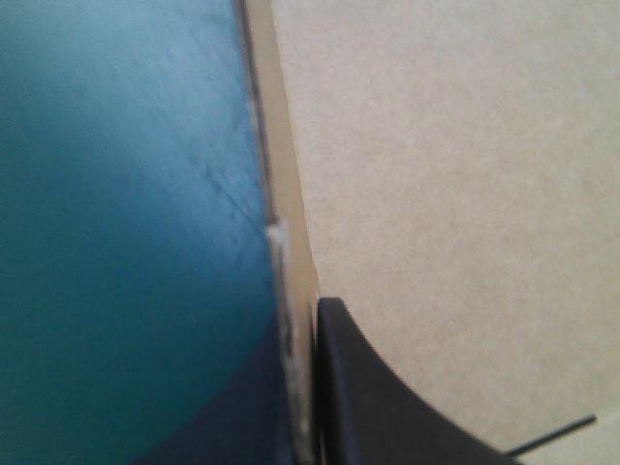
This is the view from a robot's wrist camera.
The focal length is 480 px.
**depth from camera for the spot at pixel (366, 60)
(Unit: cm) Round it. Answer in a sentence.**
It's about 25 cm away.

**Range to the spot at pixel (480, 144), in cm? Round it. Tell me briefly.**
Roughly 24 cm from the viewpoint.

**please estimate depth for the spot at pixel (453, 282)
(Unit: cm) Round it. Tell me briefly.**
About 23 cm.

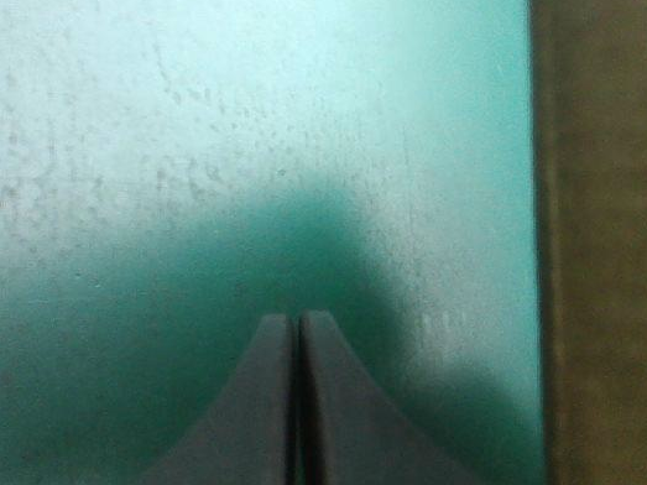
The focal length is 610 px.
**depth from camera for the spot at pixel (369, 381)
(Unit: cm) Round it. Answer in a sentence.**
It's about 9 cm away.

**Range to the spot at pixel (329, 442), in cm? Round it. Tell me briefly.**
Roughly 8 cm from the viewpoint.

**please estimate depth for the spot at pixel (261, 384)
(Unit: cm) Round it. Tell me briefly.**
About 9 cm.

